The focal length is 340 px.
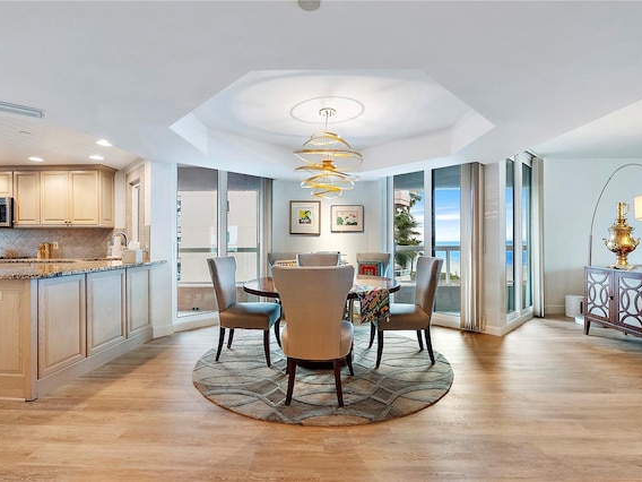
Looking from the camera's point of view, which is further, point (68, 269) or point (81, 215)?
point (81, 215)

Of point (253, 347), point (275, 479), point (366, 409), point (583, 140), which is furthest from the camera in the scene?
point (583, 140)

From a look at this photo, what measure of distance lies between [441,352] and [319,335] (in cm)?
187

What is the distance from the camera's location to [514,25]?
1600 mm

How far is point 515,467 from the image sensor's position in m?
1.81

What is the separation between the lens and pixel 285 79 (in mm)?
2728

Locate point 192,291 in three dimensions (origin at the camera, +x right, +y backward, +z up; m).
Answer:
(-1.85, -4.95, -0.73)

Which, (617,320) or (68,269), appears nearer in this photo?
(68,269)

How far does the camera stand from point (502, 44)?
1750 millimetres

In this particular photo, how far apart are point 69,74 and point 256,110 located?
64.6 inches

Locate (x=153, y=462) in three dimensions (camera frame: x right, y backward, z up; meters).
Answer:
(-0.91, -1.85, -1.19)

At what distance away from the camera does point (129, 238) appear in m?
4.94

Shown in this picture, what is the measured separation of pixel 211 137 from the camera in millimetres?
4046

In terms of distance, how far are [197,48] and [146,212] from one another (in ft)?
10.2

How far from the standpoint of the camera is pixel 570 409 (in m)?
2.43

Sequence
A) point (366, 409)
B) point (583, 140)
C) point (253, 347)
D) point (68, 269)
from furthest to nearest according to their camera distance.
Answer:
point (583, 140) → point (253, 347) → point (68, 269) → point (366, 409)

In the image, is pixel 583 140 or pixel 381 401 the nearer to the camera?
pixel 381 401

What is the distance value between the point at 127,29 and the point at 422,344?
3534mm

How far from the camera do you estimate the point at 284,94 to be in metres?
3.01

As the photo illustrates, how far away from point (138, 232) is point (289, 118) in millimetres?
2750

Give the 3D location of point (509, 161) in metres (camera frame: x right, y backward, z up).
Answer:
(2.69, -4.92, 1.14)

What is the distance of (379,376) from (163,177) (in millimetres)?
3528

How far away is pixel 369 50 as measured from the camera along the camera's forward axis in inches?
72.0
